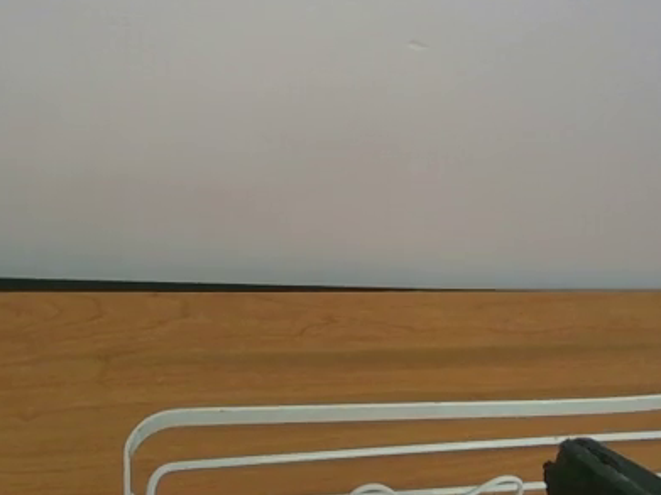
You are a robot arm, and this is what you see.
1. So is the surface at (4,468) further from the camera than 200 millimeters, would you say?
Yes.
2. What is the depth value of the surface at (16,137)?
394 millimeters.
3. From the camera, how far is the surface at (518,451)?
428 millimeters.
